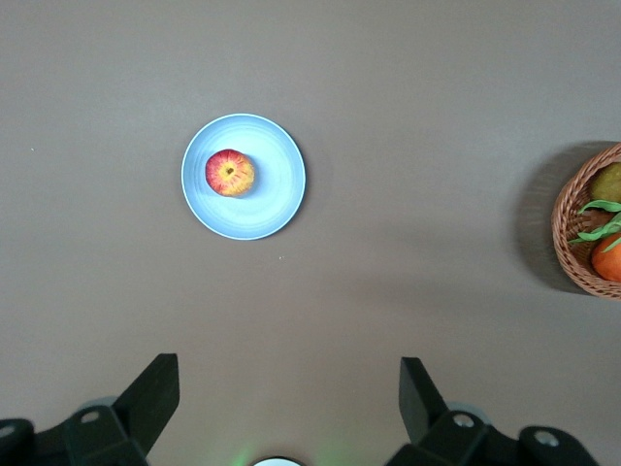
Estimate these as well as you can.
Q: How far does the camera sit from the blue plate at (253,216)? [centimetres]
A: 62.6 cm from the camera.
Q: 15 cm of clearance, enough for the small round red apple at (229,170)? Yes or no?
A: yes
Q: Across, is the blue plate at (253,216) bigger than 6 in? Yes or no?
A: yes
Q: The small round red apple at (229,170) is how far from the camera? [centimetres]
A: Somewhere near 56.2 cm.
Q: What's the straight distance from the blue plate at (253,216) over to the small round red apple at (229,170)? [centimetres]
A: The distance is about 9.5 cm.
